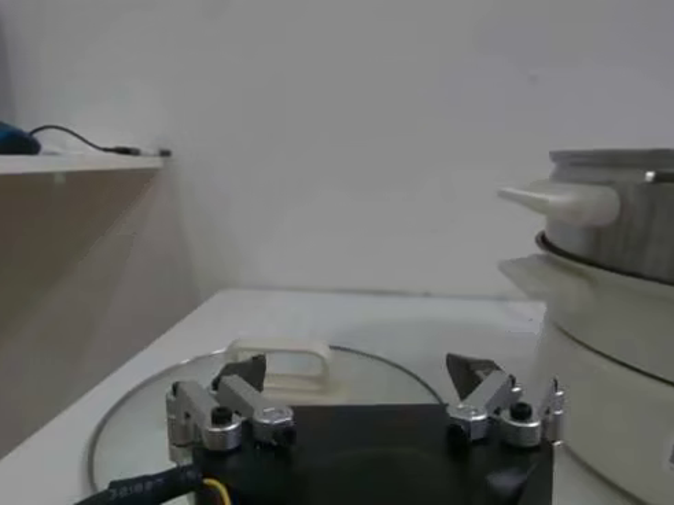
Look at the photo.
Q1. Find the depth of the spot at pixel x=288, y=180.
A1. 69.5 cm.

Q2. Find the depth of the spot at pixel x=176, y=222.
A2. 72.9 cm.

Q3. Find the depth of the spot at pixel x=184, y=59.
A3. 67.3 cm.

